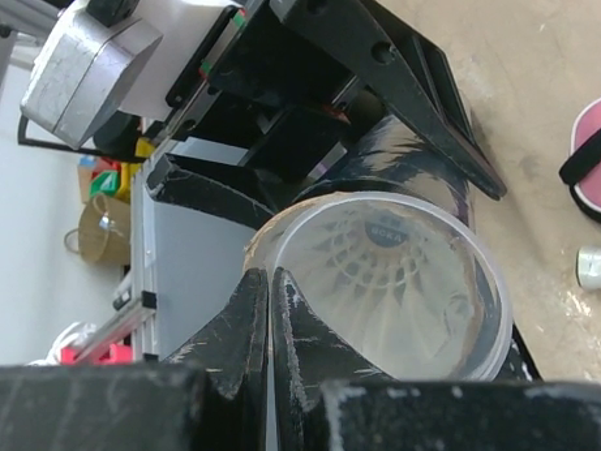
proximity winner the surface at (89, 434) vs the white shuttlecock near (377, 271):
The surface at (89, 434)
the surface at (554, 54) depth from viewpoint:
0.452m
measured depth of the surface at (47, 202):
2.573m
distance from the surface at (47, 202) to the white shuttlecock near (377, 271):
2.742m
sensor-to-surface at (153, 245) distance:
0.902m
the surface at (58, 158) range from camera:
2.767m
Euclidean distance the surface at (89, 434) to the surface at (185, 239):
0.813m
